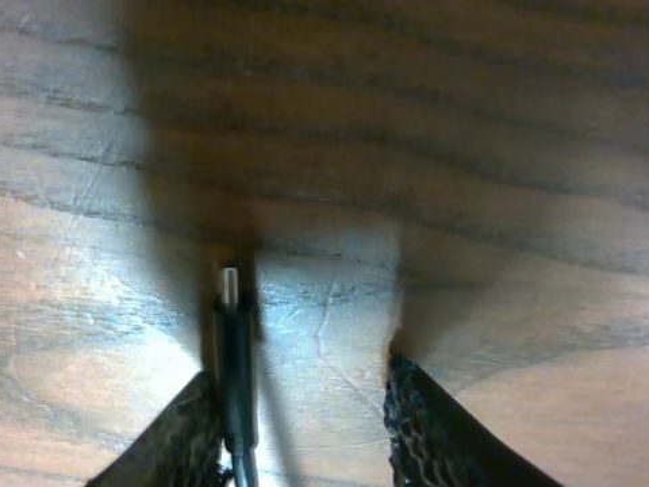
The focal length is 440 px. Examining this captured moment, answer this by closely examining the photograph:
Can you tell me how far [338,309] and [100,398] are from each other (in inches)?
2.35

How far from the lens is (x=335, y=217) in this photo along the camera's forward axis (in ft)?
0.246

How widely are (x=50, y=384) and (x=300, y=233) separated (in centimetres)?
6.9

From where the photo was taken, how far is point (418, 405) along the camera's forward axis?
0.278 ft

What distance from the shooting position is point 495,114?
2.64 inches

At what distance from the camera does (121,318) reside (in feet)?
0.277

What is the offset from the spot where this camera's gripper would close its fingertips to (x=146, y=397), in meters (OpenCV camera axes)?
(-0.034, 0.001, 0.003)

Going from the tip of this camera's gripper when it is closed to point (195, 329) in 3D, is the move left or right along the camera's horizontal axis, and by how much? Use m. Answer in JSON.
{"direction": "left", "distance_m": 0.019}

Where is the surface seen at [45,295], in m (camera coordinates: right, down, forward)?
(-0.054, 0.010, 0.080)

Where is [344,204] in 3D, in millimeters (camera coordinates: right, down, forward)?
(3, -6, 74)

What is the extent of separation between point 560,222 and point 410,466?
0.055m

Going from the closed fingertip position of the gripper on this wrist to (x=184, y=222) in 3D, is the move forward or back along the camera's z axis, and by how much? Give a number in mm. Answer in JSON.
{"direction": "back", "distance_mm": 21}

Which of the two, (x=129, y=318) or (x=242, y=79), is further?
(x=129, y=318)

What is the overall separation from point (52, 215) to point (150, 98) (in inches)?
1.11

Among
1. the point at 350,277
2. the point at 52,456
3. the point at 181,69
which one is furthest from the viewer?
the point at 52,456

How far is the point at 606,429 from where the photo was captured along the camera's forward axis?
112mm

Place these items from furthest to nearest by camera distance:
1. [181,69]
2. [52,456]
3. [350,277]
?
[52,456]
[350,277]
[181,69]

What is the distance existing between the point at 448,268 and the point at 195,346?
0.053 meters

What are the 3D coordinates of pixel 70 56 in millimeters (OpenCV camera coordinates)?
(-35, -26, 58)

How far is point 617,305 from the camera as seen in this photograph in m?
0.089

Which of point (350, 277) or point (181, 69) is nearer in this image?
point (181, 69)

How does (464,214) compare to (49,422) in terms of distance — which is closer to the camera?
(464,214)

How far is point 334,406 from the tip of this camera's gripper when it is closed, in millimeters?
12

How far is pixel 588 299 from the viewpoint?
0.088 meters

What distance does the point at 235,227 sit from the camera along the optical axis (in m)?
0.075

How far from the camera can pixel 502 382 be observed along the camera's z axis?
100mm
